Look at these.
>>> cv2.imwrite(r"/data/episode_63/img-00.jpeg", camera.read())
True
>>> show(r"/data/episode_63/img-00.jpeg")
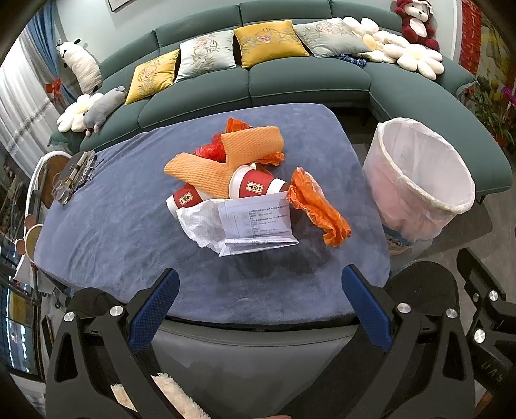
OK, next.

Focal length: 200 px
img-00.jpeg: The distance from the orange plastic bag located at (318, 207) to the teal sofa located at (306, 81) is 90.9cm.
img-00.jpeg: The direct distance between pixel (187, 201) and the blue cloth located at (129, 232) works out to 19.0cm.
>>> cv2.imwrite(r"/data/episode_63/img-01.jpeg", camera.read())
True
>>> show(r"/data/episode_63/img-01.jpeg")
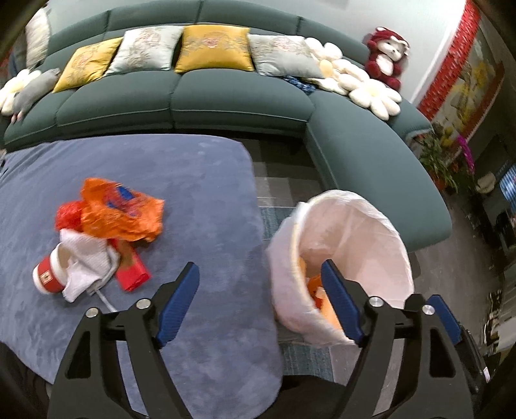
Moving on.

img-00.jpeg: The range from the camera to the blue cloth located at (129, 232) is 38.8cm.
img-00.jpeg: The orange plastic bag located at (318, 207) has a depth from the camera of 26.5cm.
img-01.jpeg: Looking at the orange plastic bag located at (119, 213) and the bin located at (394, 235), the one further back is the bin.
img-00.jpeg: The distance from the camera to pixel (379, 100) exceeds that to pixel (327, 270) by 47.6cm.
